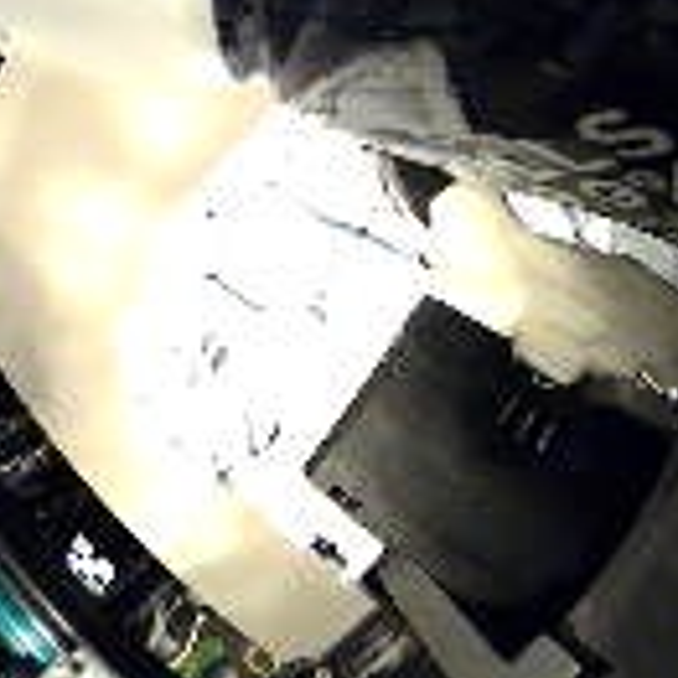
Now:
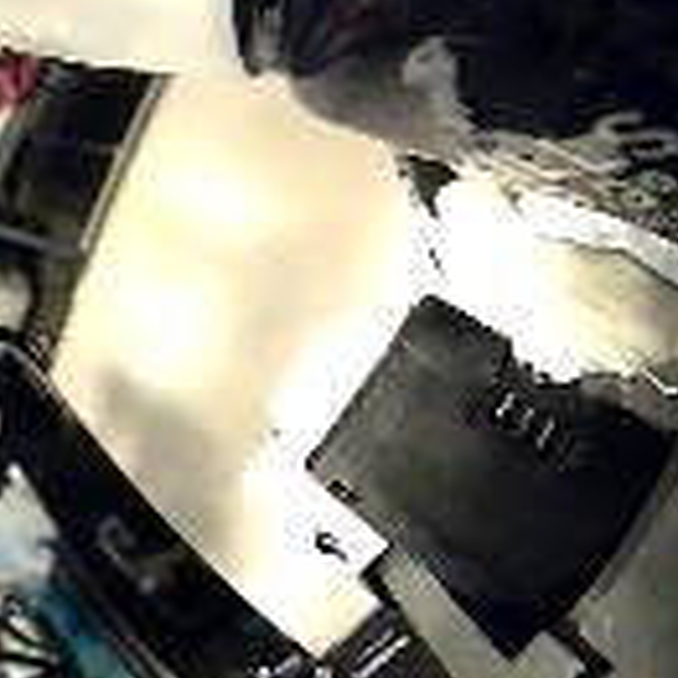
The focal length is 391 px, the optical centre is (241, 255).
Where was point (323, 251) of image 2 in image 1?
[160, 109]
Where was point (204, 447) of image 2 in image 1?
[38, 302]
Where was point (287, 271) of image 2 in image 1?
[126, 129]
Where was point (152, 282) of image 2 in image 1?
[17, 145]
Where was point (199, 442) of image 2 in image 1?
[34, 297]
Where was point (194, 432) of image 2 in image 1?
[31, 287]
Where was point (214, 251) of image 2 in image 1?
[71, 112]
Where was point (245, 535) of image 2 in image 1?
[64, 389]
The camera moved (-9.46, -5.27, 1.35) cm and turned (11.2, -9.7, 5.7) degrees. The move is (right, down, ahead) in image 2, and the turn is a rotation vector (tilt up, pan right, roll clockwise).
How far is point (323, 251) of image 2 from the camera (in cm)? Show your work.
In image 1: (160, 109)
Lens distortion: too large to triangulate
Estimated depth ≈ 34.3 cm
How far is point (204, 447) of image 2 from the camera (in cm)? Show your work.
In image 1: (38, 302)
Lens distortion: too large to triangulate
Estimated depth ≈ 36.0 cm
